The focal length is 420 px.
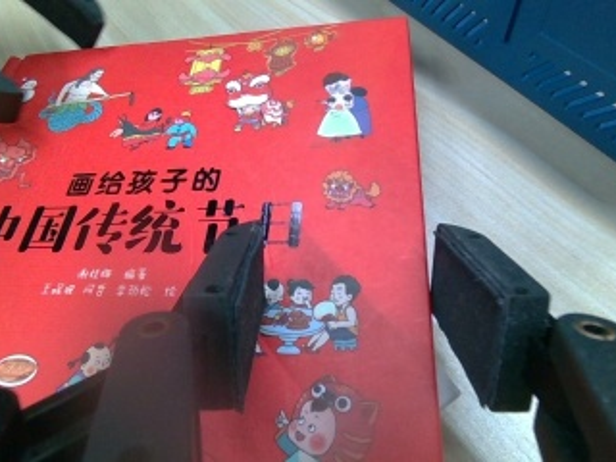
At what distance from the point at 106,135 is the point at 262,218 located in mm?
74

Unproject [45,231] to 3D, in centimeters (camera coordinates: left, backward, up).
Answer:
(7.5, -11.9, 0.0)

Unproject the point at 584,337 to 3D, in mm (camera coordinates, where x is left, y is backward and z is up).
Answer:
(-41, -62, -16)

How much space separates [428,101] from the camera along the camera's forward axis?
166 millimetres

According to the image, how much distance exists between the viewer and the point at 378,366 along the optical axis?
85mm

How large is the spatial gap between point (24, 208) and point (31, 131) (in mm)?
42

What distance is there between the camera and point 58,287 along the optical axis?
10.5 centimetres

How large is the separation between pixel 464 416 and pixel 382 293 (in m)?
0.051

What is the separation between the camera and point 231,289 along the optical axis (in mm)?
71

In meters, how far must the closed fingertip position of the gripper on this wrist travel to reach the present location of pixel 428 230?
0.043

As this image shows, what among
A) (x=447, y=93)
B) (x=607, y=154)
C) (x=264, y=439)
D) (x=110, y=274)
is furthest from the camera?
(x=447, y=93)

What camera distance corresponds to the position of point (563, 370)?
0.060m

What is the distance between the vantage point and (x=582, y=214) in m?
0.135

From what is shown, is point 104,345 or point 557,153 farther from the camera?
point 557,153

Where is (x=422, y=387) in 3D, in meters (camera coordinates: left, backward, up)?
(-0.023, -0.082, -0.031)

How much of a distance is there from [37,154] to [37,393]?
8.8 cm

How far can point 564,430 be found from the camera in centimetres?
6.2

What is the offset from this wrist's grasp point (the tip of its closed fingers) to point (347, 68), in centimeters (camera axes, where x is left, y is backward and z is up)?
(-0.3, -2.8, 6.3)

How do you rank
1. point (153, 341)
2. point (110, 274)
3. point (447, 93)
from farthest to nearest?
point (447, 93) > point (110, 274) > point (153, 341)

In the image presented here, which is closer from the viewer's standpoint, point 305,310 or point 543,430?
point 543,430

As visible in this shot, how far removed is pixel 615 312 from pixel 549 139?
64 mm

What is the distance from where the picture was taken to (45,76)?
0.172 meters

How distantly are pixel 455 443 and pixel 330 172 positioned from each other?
80 mm

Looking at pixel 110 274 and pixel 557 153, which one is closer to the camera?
pixel 110 274

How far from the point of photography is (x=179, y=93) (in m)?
0.151

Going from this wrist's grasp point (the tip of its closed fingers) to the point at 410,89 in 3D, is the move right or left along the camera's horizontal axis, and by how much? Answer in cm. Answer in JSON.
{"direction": "right", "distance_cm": 2.2}

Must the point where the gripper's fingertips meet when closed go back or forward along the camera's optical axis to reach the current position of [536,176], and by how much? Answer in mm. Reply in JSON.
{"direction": "forward", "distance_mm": 32}
